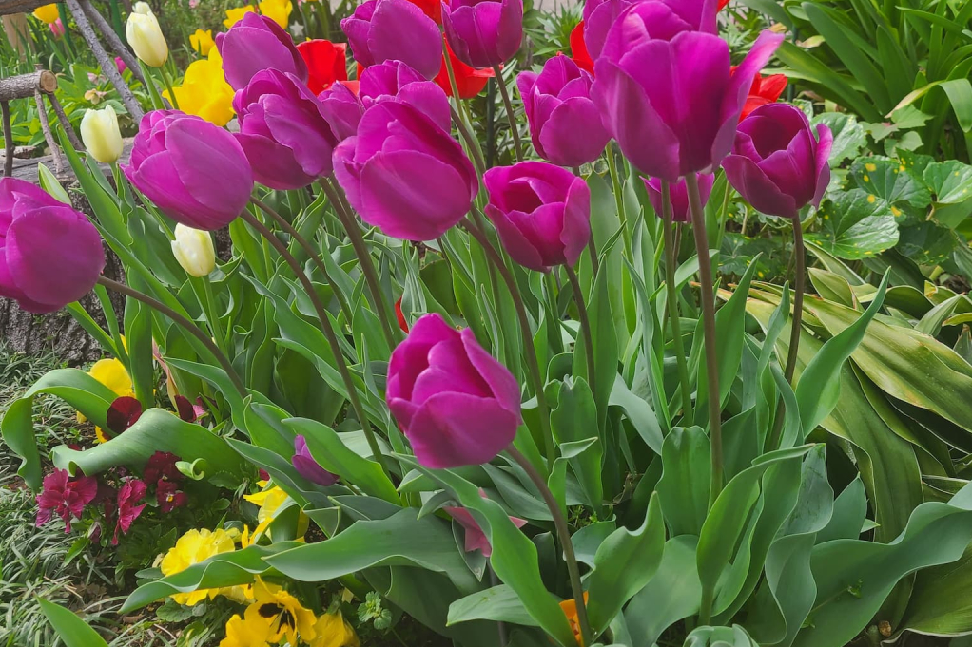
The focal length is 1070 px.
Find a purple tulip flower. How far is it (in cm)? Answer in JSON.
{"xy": [673, 83], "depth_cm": 40.5}
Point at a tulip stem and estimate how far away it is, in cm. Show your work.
Pixel: (708, 332)
Edge pixels: (693, 174), (712, 503)
Apparent span = sqrt((712 - 693)^2 + (503 - 174)^2) = 330 px
Physical span ≈ 13.8 cm
Depth = focal length * physical span / apparent span = 1070 * 13.8 / 330 = 44.7 cm
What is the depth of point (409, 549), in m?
0.573
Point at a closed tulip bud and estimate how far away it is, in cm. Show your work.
Pixel: (451, 396)
Edge pixels: (412, 327), (489, 461)
Apparent span = sqrt((489 - 412)^2 + (461 - 327)^2) = 155 px
Physical span ≈ 5.9 cm
Depth = focal length * physical span / apparent span = 1070 * 5.9 / 155 = 40.7 cm
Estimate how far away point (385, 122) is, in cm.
44.8
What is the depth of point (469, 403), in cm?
40.0
